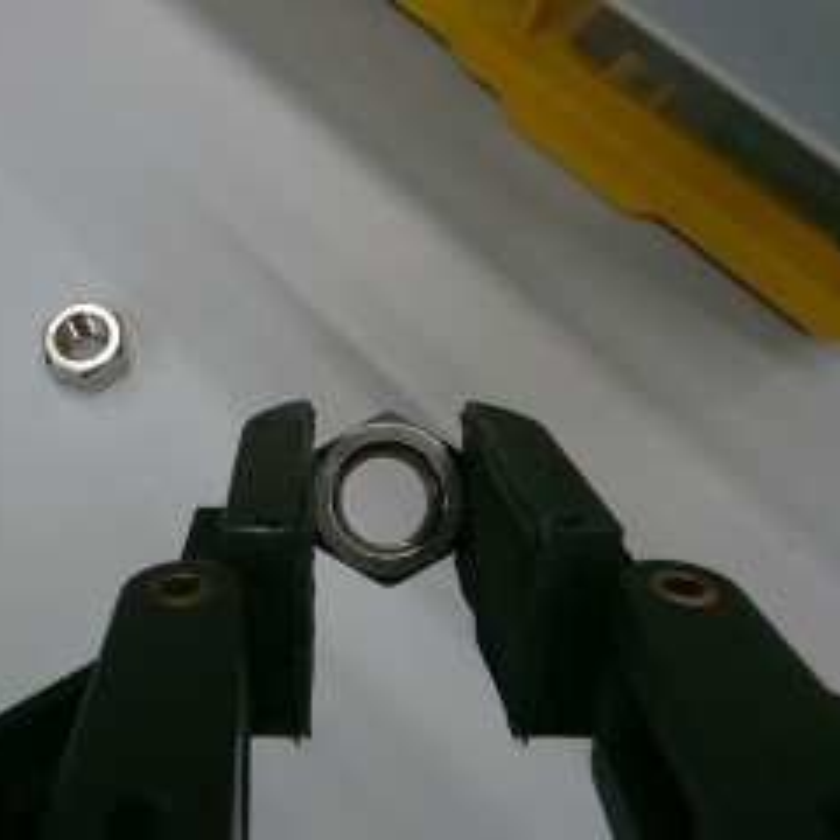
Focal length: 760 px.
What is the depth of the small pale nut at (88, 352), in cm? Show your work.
Physical size ≈ 2.5 cm
Opposite edges: (66, 308), (105, 386)
Size in pixels = √((105 - 66)² + (386 - 308)²) = 87 px
Distance from the camera = focal length · physical size / size in pixels = 760 · 2.5 / 87 = 21.8 cm
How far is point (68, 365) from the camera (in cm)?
20.1
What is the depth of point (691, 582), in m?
0.071
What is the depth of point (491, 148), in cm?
24.7
